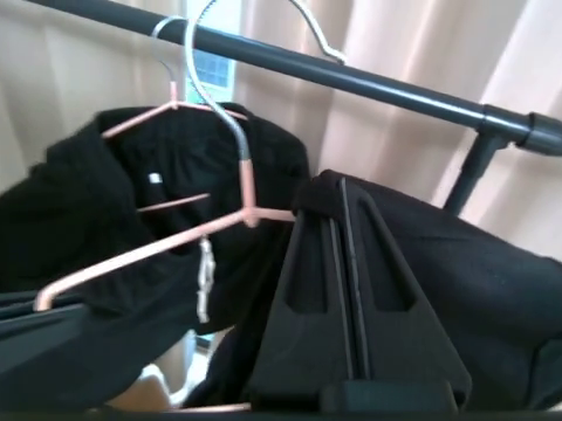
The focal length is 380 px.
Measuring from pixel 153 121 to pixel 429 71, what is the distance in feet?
1.186

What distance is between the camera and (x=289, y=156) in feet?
1.859

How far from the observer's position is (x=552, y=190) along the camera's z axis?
528 millimetres

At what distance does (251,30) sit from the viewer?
1.762ft

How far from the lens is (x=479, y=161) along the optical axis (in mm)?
349

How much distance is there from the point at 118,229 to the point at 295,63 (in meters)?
0.267

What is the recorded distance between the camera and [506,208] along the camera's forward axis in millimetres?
569

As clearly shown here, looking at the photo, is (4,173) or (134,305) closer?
(134,305)

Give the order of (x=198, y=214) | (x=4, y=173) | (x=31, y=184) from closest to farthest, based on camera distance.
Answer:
(x=31, y=184)
(x=198, y=214)
(x=4, y=173)

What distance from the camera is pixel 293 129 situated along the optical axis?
604 millimetres

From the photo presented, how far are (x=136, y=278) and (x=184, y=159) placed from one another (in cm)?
17.0

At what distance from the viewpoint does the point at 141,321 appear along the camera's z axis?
546mm

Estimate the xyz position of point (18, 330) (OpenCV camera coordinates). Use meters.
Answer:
(-0.119, 0.055, 0.178)

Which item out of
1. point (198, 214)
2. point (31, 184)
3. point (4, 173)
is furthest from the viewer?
point (4, 173)

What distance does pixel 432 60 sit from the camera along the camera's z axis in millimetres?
490

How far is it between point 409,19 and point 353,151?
205 millimetres

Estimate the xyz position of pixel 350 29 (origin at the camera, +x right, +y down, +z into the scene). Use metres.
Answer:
(0.093, -0.239, 0.491)

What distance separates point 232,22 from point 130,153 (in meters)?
0.241

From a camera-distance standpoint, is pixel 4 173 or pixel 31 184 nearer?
pixel 31 184

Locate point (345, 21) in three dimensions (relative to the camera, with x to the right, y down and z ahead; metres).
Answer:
(0.087, -0.251, 0.493)

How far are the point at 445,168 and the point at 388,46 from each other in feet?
0.649

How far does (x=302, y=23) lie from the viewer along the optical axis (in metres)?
0.517

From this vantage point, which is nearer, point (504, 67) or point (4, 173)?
point (504, 67)
